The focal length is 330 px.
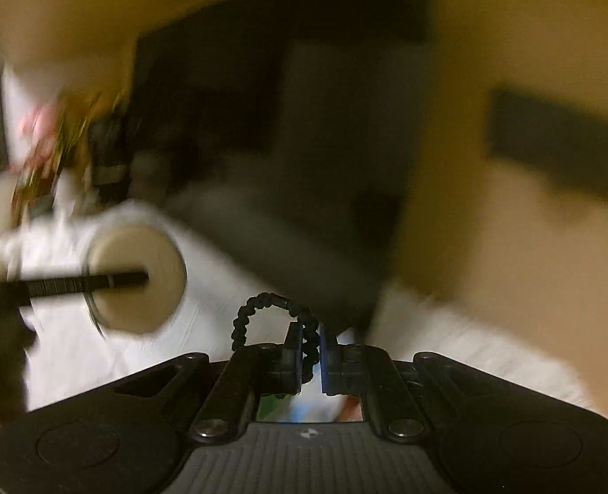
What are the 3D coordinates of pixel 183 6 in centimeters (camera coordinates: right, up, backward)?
(-28.9, 57.8, -61.0)

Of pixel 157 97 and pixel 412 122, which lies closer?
pixel 412 122

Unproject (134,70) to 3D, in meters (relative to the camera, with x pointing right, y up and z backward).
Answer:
(-0.400, 0.421, -0.637)

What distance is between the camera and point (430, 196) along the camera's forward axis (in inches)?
15.33

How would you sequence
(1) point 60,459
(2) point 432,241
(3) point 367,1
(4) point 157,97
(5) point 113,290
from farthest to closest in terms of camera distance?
(4) point 157,97, (2) point 432,241, (3) point 367,1, (5) point 113,290, (1) point 60,459

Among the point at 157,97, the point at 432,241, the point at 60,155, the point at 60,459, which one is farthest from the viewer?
the point at 60,155

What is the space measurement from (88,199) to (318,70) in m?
0.77

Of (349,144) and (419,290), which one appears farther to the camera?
(419,290)

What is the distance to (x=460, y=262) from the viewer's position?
1.251 feet

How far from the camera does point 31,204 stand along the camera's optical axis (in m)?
0.62

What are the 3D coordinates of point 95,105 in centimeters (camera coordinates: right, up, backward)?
(-82.2, 56.5, -104.8)

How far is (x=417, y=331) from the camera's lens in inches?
15.02

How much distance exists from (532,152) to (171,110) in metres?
0.56

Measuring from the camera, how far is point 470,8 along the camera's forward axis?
0.870ft

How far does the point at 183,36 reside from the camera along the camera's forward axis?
0.46m

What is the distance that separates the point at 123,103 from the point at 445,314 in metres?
0.88

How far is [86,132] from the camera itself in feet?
2.39

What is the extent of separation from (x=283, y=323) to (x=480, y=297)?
26.0 centimetres

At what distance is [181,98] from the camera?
50.9 centimetres

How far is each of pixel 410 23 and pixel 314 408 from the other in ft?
1.18

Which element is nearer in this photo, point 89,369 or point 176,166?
point 89,369

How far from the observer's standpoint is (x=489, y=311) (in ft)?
1.19

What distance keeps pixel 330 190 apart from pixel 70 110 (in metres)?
1.19
